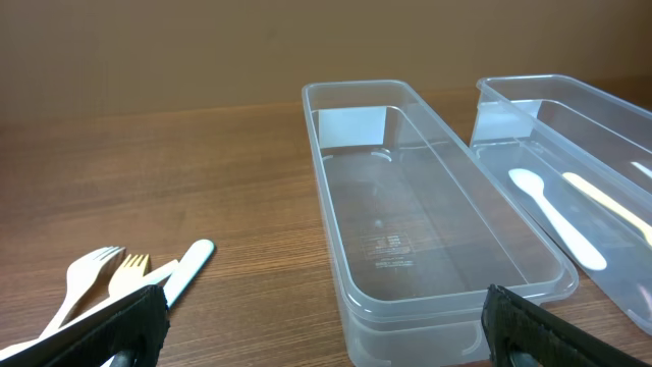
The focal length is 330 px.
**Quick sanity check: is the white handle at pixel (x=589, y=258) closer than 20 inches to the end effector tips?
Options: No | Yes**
Yes

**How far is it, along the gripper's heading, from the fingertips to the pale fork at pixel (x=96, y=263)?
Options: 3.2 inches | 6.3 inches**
6.3 inches

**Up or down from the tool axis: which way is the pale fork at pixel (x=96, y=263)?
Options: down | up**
down

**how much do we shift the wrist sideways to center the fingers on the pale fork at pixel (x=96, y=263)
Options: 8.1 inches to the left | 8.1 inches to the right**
8.1 inches to the left

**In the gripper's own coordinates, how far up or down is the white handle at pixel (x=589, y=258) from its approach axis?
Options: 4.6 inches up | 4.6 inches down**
4.6 inches down

